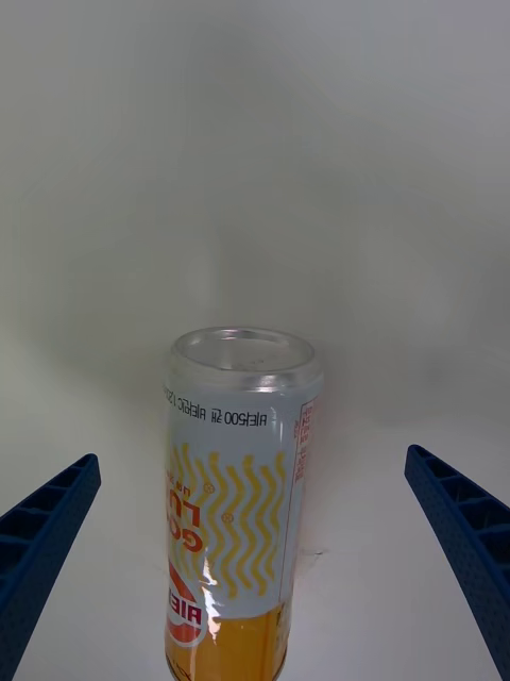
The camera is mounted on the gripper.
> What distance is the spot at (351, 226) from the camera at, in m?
Roughly 0.144 m.
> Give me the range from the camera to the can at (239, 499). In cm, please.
12.7 cm.
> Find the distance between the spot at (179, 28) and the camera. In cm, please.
14.0 cm, roughly.
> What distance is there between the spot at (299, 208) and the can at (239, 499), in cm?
roughly 9.9 cm
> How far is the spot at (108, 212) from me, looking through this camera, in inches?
6.5 in, roughly.
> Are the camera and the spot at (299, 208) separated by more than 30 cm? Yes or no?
no
